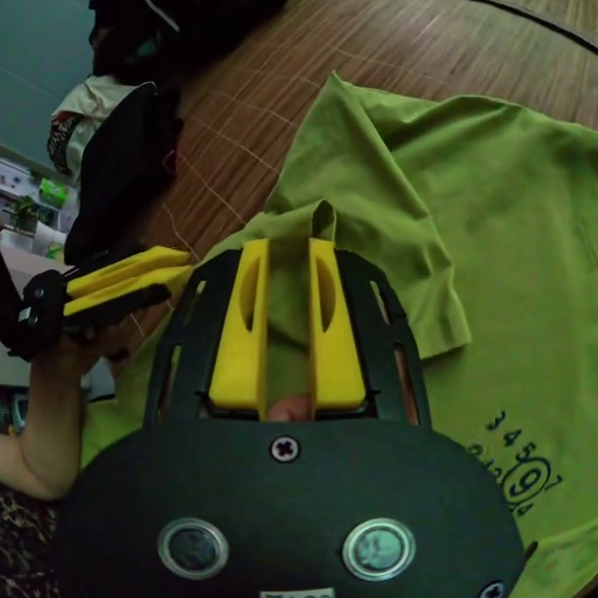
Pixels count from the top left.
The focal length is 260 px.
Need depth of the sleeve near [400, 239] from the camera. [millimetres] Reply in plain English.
About 160 millimetres.
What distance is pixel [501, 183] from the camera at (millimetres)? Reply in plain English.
About 136 millimetres from the camera.
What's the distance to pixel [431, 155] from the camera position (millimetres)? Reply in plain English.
That's 160 millimetres.
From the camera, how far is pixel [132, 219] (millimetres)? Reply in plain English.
351 millimetres from the camera.
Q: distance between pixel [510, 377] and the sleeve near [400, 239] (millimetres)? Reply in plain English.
I get 120 millimetres.
